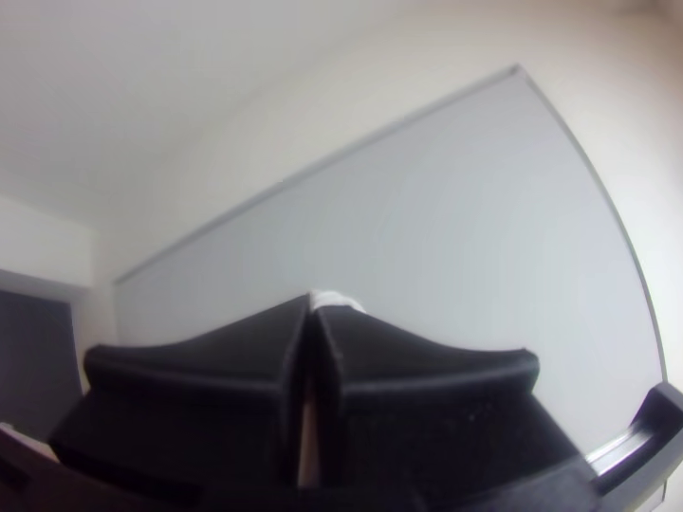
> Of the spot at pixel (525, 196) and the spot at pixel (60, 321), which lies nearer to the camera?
The spot at pixel (525, 196)
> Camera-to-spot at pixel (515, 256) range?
74.8 centimetres
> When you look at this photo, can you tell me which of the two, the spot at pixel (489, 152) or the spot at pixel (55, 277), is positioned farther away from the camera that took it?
The spot at pixel (55, 277)
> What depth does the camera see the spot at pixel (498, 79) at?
81.1 centimetres
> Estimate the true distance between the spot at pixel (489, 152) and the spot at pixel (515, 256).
29.3 centimetres
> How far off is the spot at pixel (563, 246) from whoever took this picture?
70.4 centimetres
